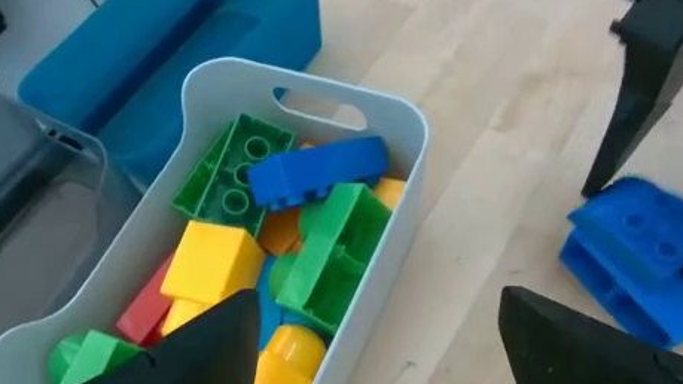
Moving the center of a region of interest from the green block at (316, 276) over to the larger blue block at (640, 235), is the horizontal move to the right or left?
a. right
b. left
a. right

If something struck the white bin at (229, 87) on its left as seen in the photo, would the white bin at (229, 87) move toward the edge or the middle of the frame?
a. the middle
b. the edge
a. the middle

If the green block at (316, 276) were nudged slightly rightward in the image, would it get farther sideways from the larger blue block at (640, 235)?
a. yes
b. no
b. no

